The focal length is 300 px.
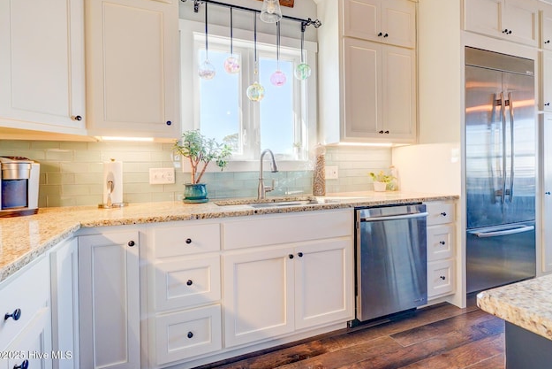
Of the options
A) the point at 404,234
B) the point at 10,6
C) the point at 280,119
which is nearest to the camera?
the point at 10,6

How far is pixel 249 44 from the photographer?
2471 mm

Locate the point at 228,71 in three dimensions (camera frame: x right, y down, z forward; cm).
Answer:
(-35, -82, 217)

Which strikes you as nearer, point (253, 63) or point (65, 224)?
point (65, 224)

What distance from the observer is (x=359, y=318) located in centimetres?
207

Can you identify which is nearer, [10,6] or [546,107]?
[10,6]

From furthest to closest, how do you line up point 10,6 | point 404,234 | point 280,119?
point 280,119 > point 404,234 > point 10,6

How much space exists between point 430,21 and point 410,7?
22 cm

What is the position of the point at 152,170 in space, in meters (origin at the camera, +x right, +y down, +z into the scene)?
(-0.88, -0.10, 2.15)

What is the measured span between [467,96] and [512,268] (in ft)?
4.96

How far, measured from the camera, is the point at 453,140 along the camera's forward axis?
7.77 feet

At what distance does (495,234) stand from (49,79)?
3187mm

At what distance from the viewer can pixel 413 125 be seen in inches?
105

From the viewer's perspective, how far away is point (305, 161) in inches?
104

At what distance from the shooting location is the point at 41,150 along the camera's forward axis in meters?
1.89

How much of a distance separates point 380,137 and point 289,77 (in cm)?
95

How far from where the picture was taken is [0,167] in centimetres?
151

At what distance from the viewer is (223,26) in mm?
2344

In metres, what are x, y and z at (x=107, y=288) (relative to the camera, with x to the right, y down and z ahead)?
(-0.83, 0.51, 1.49)

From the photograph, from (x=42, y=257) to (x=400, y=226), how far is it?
6.68 ft

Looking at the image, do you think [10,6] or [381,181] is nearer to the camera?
[10,6]

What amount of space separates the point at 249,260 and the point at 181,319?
0.47 metres

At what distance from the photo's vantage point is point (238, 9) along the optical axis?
7.85 feet
